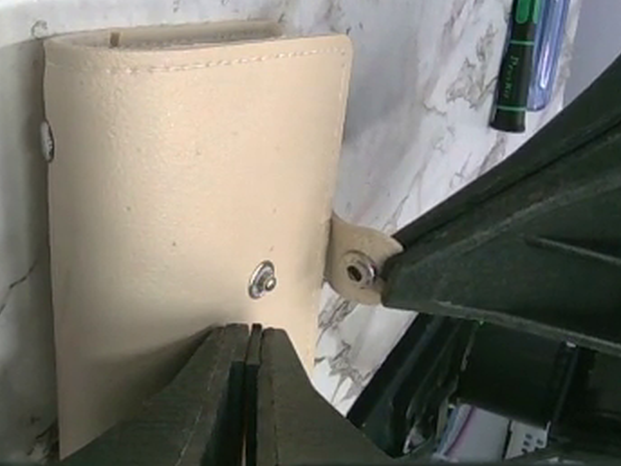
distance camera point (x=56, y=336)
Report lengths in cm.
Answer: 13 centimetres.
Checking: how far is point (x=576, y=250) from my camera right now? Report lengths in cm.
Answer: 17 centimetres.
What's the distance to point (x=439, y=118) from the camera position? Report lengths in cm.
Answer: 32 centimetres.
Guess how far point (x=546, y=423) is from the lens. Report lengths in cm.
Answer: 42 centimetres.
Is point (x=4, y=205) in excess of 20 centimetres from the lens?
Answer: Nope.
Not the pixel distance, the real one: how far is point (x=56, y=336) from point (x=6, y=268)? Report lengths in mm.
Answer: 17 millimetres.
